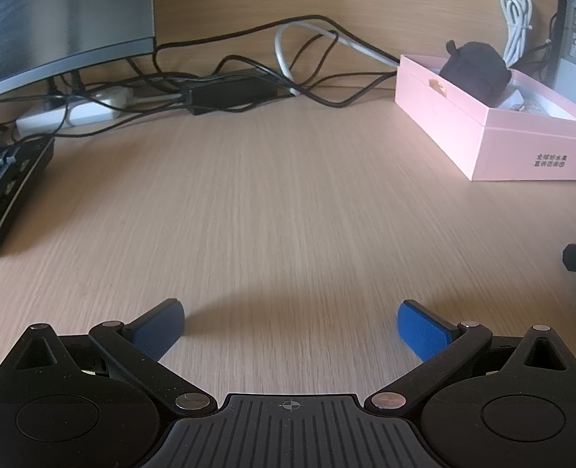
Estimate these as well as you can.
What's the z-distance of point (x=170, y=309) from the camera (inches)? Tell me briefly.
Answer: Relative to the camera, point (x=170, y=309) sits at a depth of 5.0 in.
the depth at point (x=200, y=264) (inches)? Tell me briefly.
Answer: The depth of point (x=200, y=264) is 7.3 in.
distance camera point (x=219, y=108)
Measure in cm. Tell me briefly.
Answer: In this image, the depth of point (x=219, y=108) is roughly 36.0 cm.
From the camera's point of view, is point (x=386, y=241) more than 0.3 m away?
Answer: Nope.
